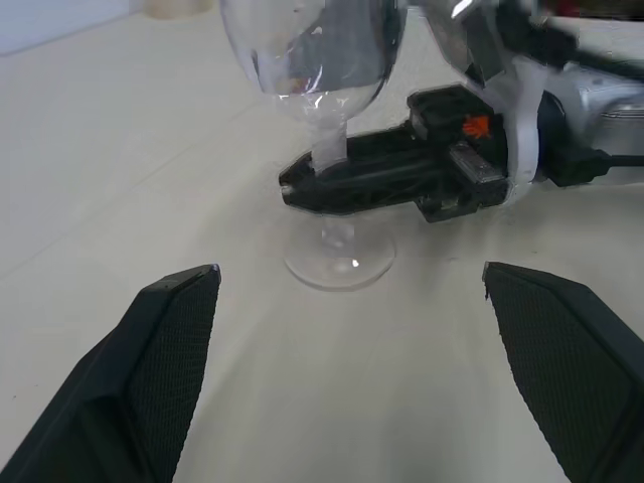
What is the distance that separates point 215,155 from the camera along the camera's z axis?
32.6cm

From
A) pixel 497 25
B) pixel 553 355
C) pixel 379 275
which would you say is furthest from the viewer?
pixel 379 275

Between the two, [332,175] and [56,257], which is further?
[56,257]

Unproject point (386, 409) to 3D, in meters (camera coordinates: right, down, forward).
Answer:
(0.028, 0.071, 0.169)

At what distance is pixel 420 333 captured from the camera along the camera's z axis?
0.197m

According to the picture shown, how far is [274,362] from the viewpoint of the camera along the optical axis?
0.188 meters

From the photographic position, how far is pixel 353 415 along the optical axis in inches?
6.60

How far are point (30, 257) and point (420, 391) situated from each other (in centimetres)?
24.7

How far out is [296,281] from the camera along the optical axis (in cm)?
22.6

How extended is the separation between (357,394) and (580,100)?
166 mm

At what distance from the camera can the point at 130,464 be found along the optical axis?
6.2 centimetres

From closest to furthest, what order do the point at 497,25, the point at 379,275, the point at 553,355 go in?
the point at 553,355 < the point at 497,25 < the point at 379,275

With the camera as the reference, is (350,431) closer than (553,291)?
No

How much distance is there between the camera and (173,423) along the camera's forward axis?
7.2 centimetres

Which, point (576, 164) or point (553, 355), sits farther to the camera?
point (576, 164)

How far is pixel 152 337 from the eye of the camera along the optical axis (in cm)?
6.6

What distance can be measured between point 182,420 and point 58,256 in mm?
224

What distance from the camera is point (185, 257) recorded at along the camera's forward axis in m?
0.242

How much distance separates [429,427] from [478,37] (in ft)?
0.501

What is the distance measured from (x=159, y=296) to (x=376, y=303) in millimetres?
152

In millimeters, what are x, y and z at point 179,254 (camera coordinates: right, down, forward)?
(-88, 7, 244)

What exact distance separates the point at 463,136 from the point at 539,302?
0.367ft

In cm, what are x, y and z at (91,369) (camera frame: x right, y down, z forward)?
(-3.6, 2.0, 6.1)
